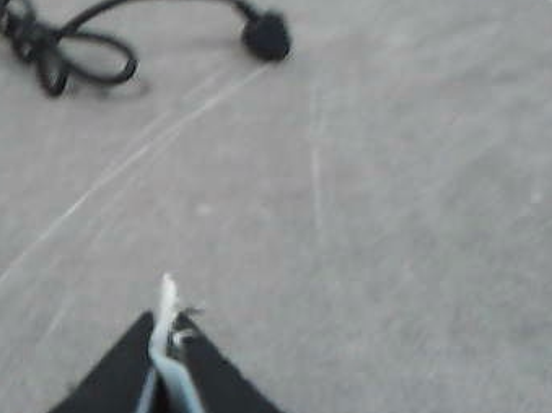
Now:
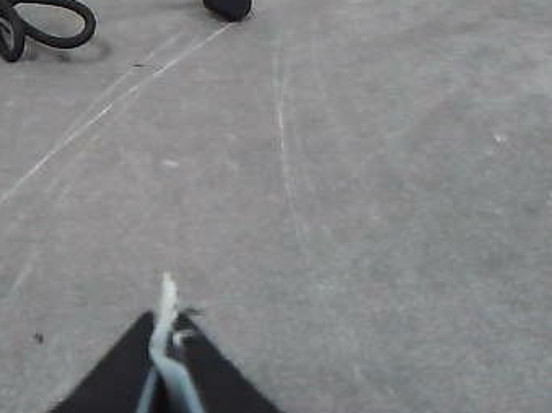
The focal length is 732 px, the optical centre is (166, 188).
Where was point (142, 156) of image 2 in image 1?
[177, 201]
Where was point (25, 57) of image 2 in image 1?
[67, 92]
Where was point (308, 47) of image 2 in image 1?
[346, 93]
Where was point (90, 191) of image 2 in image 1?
[124, 235]
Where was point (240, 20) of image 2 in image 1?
[278, 61]
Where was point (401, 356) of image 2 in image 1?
out of view
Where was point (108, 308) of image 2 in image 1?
hidden
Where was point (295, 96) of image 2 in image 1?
[331, 144]
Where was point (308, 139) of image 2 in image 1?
[342, 189]
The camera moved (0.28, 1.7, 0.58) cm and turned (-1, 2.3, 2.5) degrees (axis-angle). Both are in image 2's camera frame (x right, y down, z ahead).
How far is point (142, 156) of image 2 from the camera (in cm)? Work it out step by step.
Same point in image 1: (177, 201)
Lens distortion: small
With the camera's turn undone = (177, 201) rotated by (1, -2.3, -2.5) degrees = (148, 188)
Shift in y = 188 - 156 = 32 px
Pixels from centre = 188 - 188 = 0 px
Depth = (focal length × move down - pixels from centre × move ahead) / shift = (732 × 1.7 - 0 × 0.58) / 32 = (1244.4 - 0) / 32 = 1244.4 / 32 = 38.9 cm
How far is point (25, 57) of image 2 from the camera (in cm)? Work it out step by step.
Same point in image 1: (67, 92)
Lens distortion: small
With the camera's turn undone = (67, 92) rotated by (1, -2.3, -2.5) degrees = (32, 83)
Shift in y = 83 - 57 = 26 px
Pixels from centre = 83 - 188 = -105 px
Depth = (focal length × move down - pixels from centre × move ahead) / shift = (732 × 1.7 - (-105) × 0.58) / 26 = (1244.4 - (-60.9)) / 26 = 1305.3 / 26 = 50.2 cm
